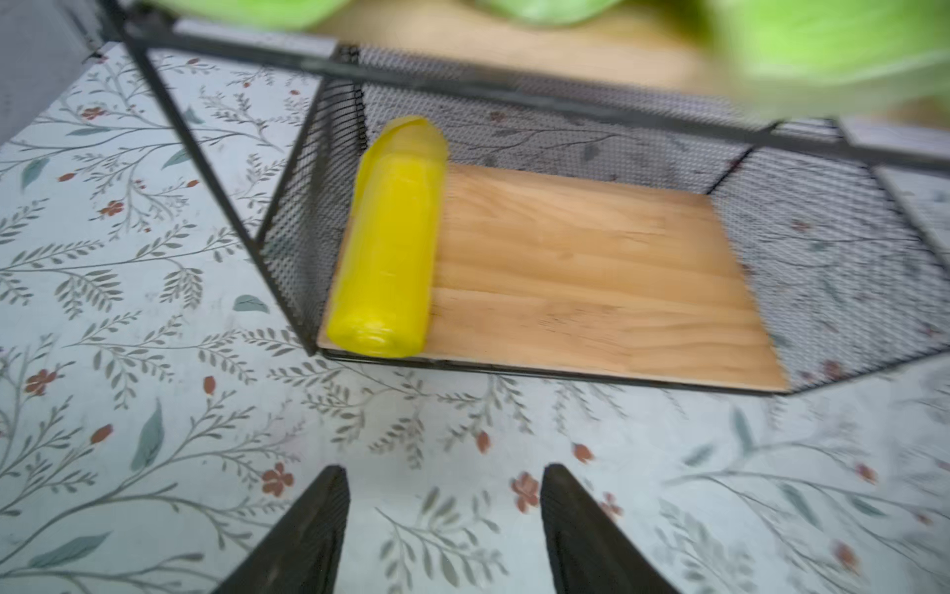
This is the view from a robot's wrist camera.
Does the end effector have to travel left to line up with the yellow trash-bag roll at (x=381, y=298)? (yes/no)
Answer: Yes
How far forward until the jaws are level with the yellow trash-bag roll? Answer in millimetres.
Answer: 79
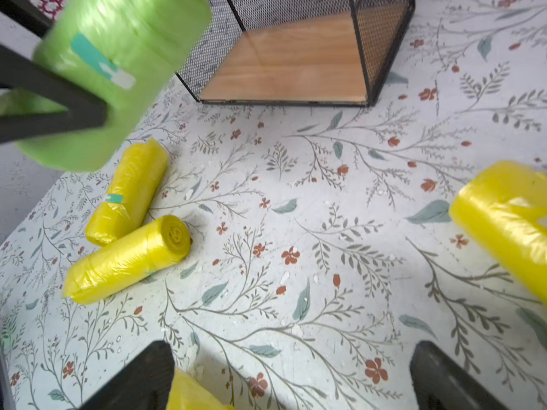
Does the end effector have to travel left to line up with the yellow trash-bag roll at (x=118, y=216)? (yes/no)
Answer: Yes
How far forward until the jaws are level with the green roll at (x=126, y=32)? Answer in millimetres.
Answer: 100
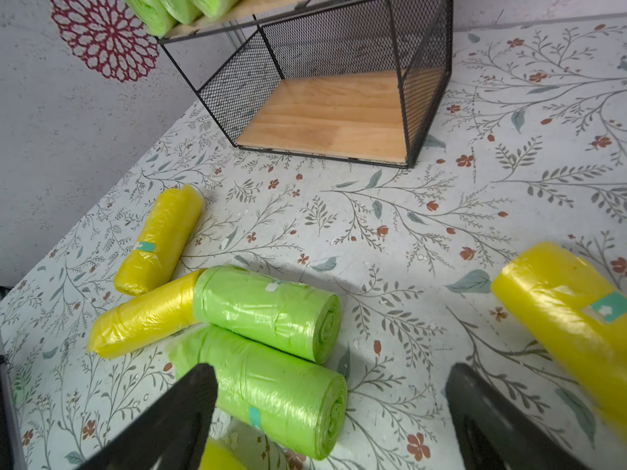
Does the end effector have to travel left to line up with the yellow trash-bag roll at (x=147, y=268)? (yes/no)
Answer: Yes
How far forward until the jaws are level with the light green roll at (x=157, y=30)? Answer in millimetres.
Answer: 295
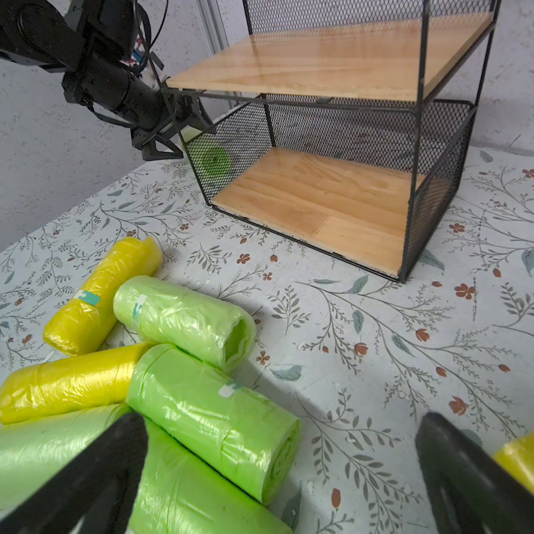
Does the end effector have to travel left to line up with the yellow trash-bag roll at (x=84, y=321)? (yes/no)
Answer: Yes
How far forward until the jaws are level with the light green roll at (x=1, y=462)? Answer in millimetres.
Answer: 68
